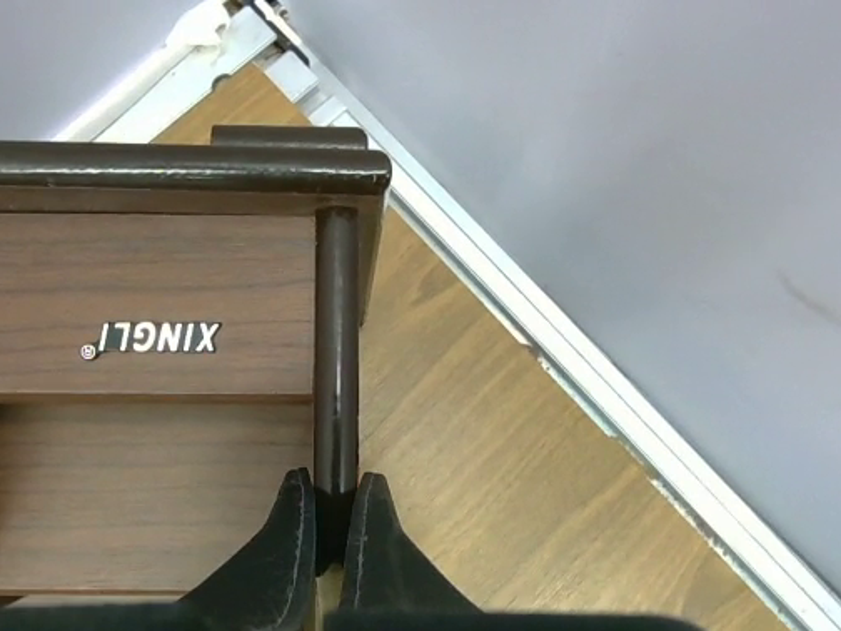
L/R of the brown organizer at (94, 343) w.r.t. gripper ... left
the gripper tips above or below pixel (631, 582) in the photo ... above
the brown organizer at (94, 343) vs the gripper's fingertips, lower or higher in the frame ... higher
